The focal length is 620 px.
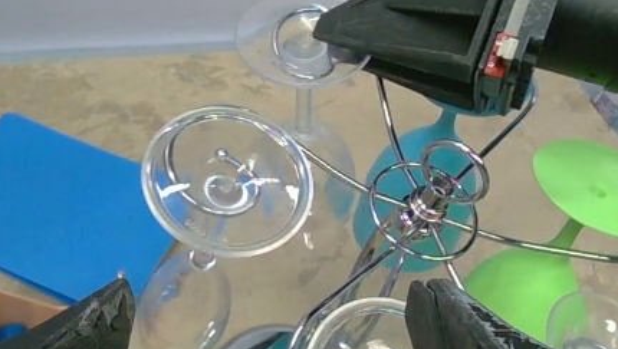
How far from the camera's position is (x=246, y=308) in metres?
0.594

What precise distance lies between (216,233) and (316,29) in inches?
4.38

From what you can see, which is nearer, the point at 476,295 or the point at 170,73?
the point at 476,295

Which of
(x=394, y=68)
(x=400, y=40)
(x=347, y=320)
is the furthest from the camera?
(x=394, y=68)

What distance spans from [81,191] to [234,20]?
1.063ft

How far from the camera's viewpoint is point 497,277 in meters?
0.377

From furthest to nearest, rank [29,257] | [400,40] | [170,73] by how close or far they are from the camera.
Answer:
[170,73] → [29,257] → [400,40]

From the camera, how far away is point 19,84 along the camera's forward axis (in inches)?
26.89

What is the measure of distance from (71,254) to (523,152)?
591mm

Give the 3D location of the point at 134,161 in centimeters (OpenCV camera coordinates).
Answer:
(-18.5, -1.4, 65.9)

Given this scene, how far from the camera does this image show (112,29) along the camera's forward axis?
2.466 ft

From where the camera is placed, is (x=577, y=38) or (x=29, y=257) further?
(x=29, y=257)

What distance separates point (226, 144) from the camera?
0.264 metres

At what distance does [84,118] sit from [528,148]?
22.67 inches

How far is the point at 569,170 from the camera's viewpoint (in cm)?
33.1

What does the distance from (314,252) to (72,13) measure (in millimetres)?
388

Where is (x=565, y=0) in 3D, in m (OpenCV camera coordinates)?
(0.104, -0.070, 0.249)

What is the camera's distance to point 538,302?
35.9 cm

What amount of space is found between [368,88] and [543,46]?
579mm

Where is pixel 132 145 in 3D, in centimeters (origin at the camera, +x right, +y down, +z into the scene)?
(-19.1, -3.1, 67.3)

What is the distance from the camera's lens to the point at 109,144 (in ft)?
2.189

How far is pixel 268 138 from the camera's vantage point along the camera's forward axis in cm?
26.8

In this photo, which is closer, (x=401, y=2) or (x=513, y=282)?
(x=401, y=2)
